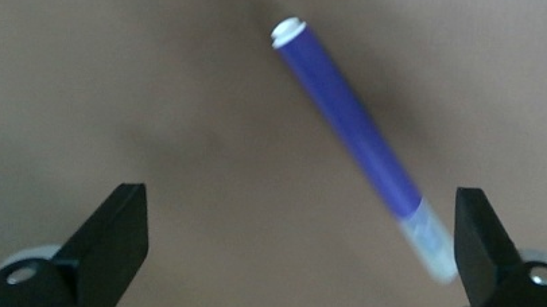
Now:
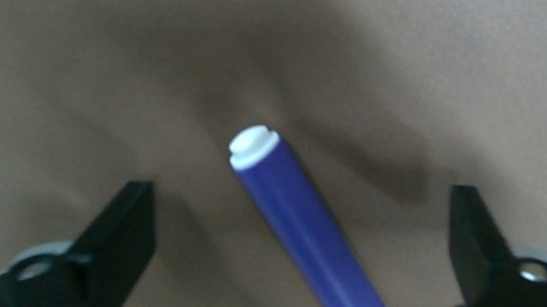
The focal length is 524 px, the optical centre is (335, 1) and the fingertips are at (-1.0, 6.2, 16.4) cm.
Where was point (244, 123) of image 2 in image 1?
[282, 16]
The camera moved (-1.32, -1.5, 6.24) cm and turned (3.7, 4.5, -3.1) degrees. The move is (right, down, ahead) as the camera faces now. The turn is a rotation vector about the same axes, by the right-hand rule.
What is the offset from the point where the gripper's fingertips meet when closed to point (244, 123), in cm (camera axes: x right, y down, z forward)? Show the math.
In image 1: (282, 16)
Lens distortion: small
With the camera's turn undone = (282, 16) rotated by (-3.7, -4.5, 3.1) degrees = (238, 46)
Parallax in y = 46 - 123 = -77 px
Pixels from centre = 46 - 1 = 45 px
Depth = (focal length * move down - pixels from centre * move ahead) / parallax = (524 * (-1.5) - 45 * 6.24) / (-77) = (-786 - 280.8) / (-77) = -1066.8 / (-77) = 13.9 cm
Right of the camera = (x - centre x) * depth / focal length = (244 - 335) * 13.9 / 524 = -2.4 cm
Down from the camera = (y - centre y) * depth / focal length = (123 - 1) * 13.9 / 524 = 3.2 cm
From the fingertips = (right, down, depth) - fingertips = (-2.4, 3.2, 13.9) - (-1.0, 6.2, 16.4) = (-1.4, -3.0, -2.5) cm
Between the fingers? no
